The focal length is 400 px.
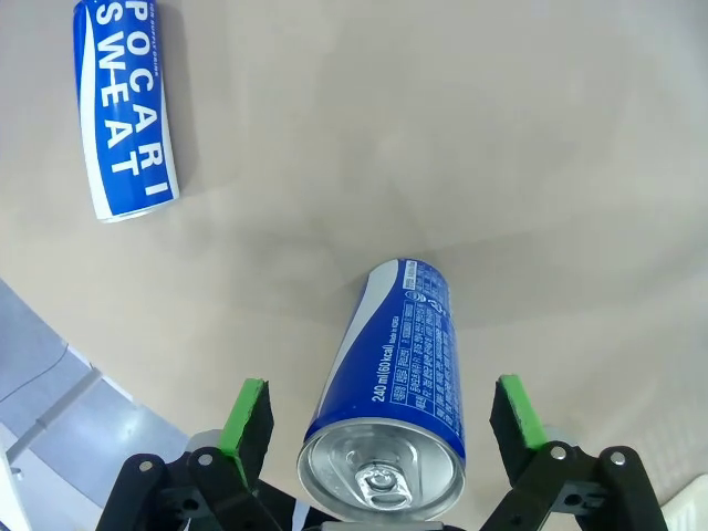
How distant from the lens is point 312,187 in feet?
0.710

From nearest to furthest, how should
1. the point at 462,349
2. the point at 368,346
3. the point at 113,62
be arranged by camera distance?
the point at 368,346, the point at 113,62, the point at 462,349

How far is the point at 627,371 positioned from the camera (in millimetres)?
222

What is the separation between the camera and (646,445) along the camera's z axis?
9.51 inches

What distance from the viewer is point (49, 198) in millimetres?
252

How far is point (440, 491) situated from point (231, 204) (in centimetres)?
18.8

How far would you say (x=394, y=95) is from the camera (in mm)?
191

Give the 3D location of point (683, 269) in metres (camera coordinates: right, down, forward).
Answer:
(0.207, -0.002, 0.191)

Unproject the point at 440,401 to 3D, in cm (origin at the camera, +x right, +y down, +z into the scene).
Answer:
(2.7, 3.9, 11.5)

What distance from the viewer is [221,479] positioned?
0.275 ft

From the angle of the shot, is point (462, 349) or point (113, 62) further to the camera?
point (462, 349)

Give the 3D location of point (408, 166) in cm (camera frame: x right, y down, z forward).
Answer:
(2.9, -5.5, 20.3)

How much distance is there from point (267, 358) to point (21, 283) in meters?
0.269

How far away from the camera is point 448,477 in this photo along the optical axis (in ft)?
0.355

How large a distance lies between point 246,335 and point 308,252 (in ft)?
0.250

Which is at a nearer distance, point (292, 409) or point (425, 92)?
point (425, 92)

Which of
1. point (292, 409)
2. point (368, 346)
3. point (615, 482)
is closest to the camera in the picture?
point (615, 482)

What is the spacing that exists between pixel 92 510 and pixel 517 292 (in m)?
3.354

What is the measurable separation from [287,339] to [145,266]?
4.44 inches

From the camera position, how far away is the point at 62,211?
254 millimetres

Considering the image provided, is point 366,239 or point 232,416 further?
point 366,239

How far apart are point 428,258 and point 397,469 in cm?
13.2

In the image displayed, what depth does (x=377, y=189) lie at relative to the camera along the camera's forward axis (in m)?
0.210
